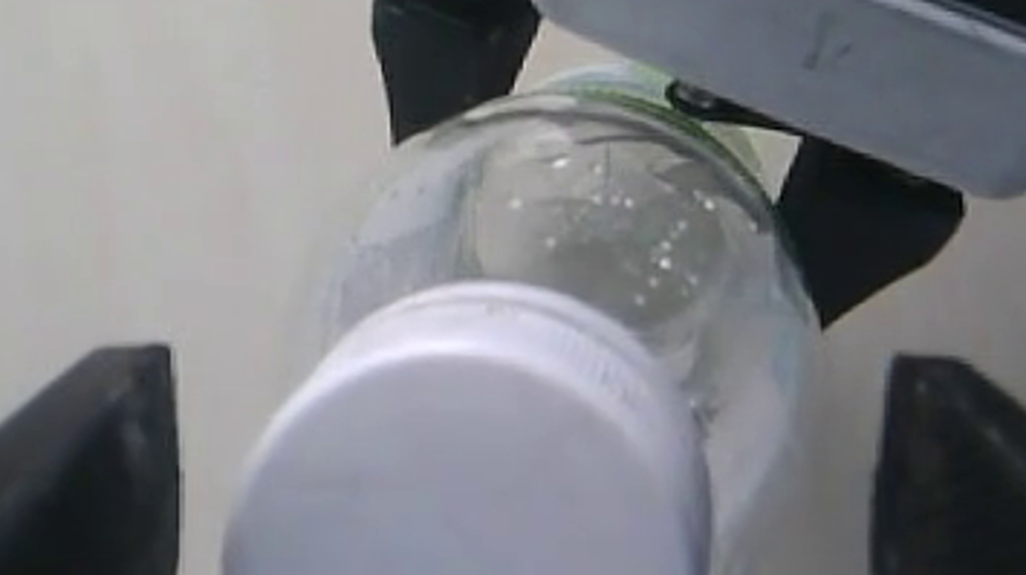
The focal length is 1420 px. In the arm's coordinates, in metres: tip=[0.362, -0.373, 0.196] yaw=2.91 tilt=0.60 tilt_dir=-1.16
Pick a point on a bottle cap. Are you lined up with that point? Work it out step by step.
Bottle cap: at (469, 541)
Where the gripper would land, going straight down: (545, 456)
Error right in the picture ~ -0.002 m
Error up in the picture ~ -0.005 m
Picture right, in the arm's axes = (cos(yaw), sin(yaw)) = (cos(2.91), sin(2.91)) = (-0.973, 0.230)
Picture up, in the arm's axes = (-sin(yaw), cos(yaw)) = (-0.230, -0.973)
Move = error right * picture right + error up * picture up = -0.002 * (-0.973, 0.230) + (-0.005) * (-0.230, -0.973) = (0.003, 0.004) m
Target = tip + move = (0.362, -0.373) + (0.003, 0.004) = (0.365, -0.369) m
Length of the move = sqrt(0.003**2 + 0.004**2) = 0.005 m
Lined up (within 0.02 m)? 0.005 < 0.02, so yes
